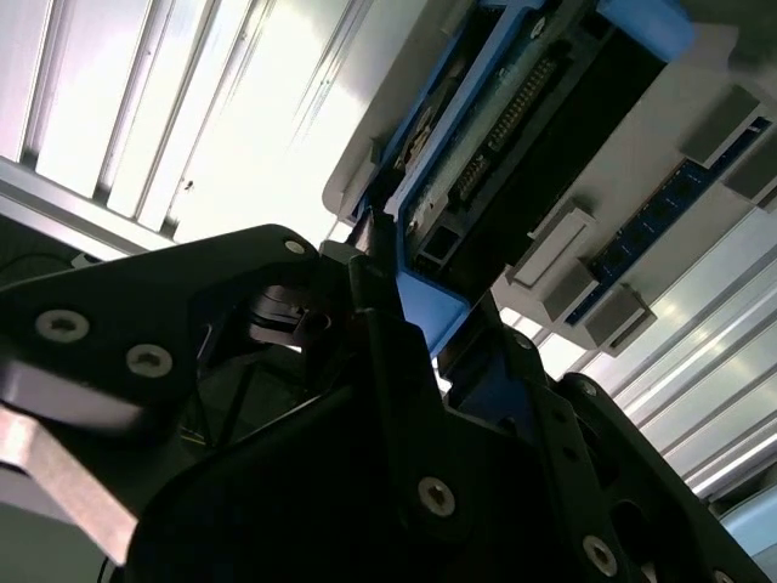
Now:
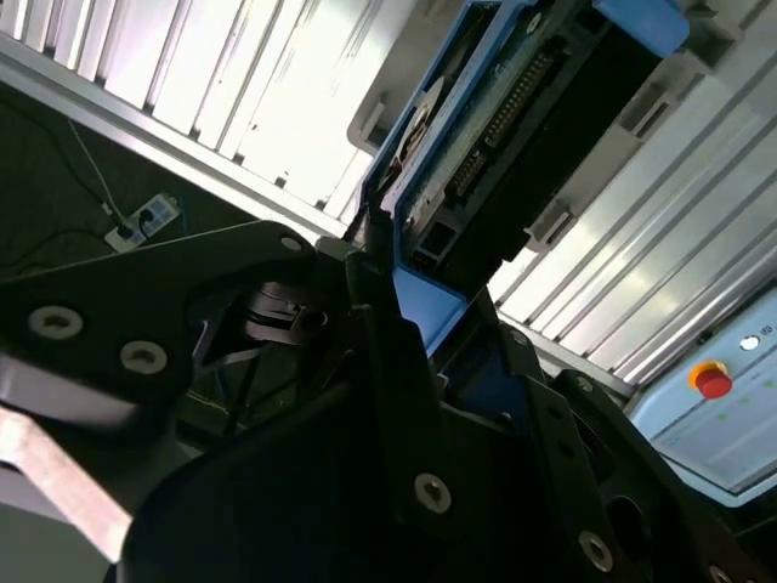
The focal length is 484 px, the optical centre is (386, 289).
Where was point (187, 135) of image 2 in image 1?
[91, 198]
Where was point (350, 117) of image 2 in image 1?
[326, 175]
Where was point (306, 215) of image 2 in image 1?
hidden
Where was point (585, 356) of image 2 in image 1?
hidden
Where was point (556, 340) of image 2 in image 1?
hidden
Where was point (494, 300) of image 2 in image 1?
hidden
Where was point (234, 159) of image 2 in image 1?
[163, 229]
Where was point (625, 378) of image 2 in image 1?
[691, 492]
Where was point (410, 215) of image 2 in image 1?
moved
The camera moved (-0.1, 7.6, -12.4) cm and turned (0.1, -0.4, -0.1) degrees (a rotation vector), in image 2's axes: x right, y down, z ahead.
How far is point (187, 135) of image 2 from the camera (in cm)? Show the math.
In image 1: (91, 198)
Lens distortion: small
Corrected for the turn = (91, 198) rotated by (-0.1, 0.4, 0.1) degrees = (96, 199)
Parallax in x = 96 - 187 = -91 px
Pixels from centre = 96 - 386 = -290 px
Depth = (focal length * move right - pixels from centre * move ahead) / parallax = (484 * (-0.1) - (-290) * (-12.4)) / (-91) = (-48.4 - 3596) / (-91) = -3644.4 / (-91) = 40.0 cm
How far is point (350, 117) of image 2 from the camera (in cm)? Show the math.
In image 1: (326, 175)
Lens distortion: small
Corrected for the turn = (326, 175) rotated by (-0.1, 0.4, 0.1) degrees = (330, 176)
Parallax in y = 176 - 117 = 59 px
Pixels from centre = 176 - 289 = -113 px
Depth = (focal length * move down - pixels from centre * move ahead) / parallax = (484 * 7.6 - (-113) * (-12.4)) / 59 = (3678.4 - 1401.2) / 59 = 2277.2 / 59 = 38.6 cm
